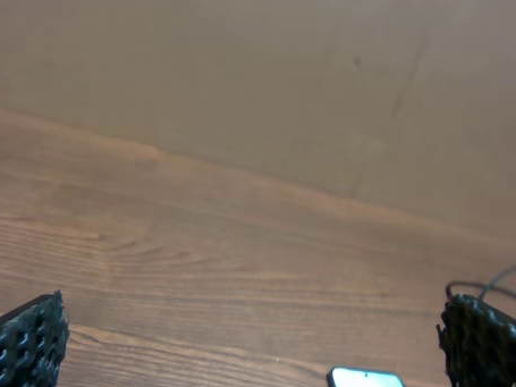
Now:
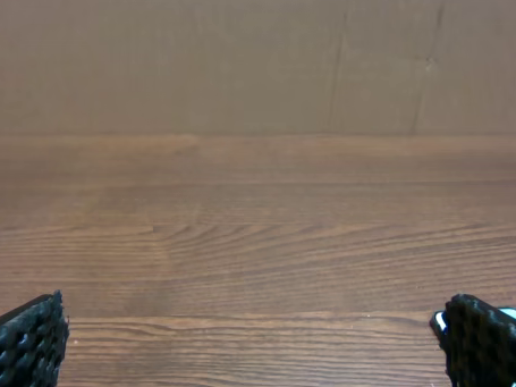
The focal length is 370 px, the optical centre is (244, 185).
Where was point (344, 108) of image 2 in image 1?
[299, 159]
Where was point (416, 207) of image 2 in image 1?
[340, 267]
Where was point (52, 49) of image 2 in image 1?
[37, 31]
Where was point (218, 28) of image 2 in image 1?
[205, 59]
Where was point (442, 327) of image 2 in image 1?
on the gripper
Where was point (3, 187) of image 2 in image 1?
out of view
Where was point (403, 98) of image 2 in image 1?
[351, 164]
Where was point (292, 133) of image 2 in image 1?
[248, 170]
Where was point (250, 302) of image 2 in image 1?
[176, 328]
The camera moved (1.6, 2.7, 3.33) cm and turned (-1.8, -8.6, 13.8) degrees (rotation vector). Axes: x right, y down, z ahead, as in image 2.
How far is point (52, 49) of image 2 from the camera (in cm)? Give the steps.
Match in image 1: (37, 31)
Lens distortion: small
With the camera's turn undone = (37, 31) rotated by (1.8, 8.6, -13.8) degrees = (73, 74)
Parallax in y = 74 − 49 = 25 px
Pixels from centre = 74 − 185 = -111 px
Depth = (focal length × move down − pixels from centre × move ahead) ÷ parallax = (370 × 2.7 − (-111) × 3.33) ÷ 25 = (999 − (-369.63)) ÷ 25 = 1368.63 ÷ 25 = 54.7 cm
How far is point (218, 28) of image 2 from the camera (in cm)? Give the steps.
Match in image 1: (205, 59)
Lens distortion: small
With the camera's turn undone = (205, 59) rotated by (1.8, 8.6, -13.8) degrees = (230, 54)
Parallax in y = 54 − 28 = 26 px
Pixels from centre = 54 − 185 = -131 px
Depth = (focal length × move down − pixels from centre × move ahead) ÷ parallax = (370 × 2.7 − (-131) × 3.33) ÷ 26 = (999 − (-436.23)) ÷ 26 = 1435.23 ÷ 26 = 55.2 cm
